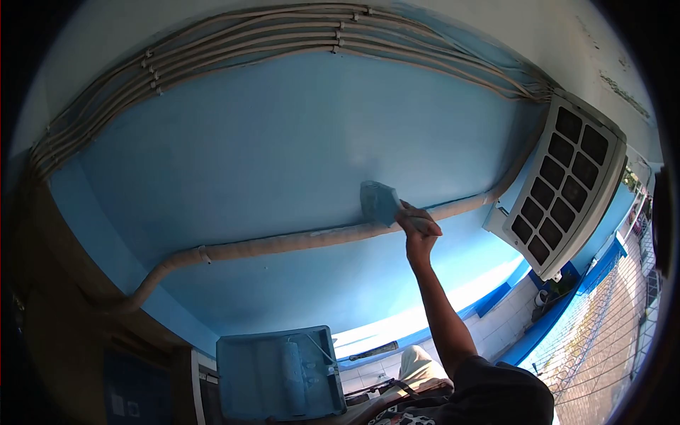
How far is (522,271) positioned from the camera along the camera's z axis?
1847mm

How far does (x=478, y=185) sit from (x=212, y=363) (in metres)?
1.257

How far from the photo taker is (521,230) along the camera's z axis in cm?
51.8

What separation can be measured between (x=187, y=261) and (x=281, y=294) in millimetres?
387

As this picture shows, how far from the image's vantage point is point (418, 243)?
0.424 meters

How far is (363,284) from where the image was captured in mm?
826

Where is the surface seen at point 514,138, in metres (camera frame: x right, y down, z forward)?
(0.616, -0.288, 0.525)

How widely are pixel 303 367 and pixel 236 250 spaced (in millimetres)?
396

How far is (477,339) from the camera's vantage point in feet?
7.307

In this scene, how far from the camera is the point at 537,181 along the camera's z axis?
437mm

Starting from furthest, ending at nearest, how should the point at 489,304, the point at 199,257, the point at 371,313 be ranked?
the point at 489,304 → the point at 371,313 → the point at 199,257

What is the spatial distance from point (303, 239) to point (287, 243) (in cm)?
4.1

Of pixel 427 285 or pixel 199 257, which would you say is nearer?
pixel 427 285

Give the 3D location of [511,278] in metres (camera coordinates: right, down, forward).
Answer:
(2.129, 0.694, 1.953)

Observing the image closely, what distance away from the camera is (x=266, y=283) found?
69.8 cm

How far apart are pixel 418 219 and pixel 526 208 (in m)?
0.436

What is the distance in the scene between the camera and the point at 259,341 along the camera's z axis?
1.979ft

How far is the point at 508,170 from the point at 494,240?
23.31 inches

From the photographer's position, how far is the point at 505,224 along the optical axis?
0.590 meters

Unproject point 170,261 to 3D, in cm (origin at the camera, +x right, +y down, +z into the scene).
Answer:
(-43.4, 10.4, 43.6)

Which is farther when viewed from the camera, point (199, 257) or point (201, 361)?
point (201, 361)

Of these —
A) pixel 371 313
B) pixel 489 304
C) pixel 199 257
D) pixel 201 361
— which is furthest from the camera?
pixel 489 304
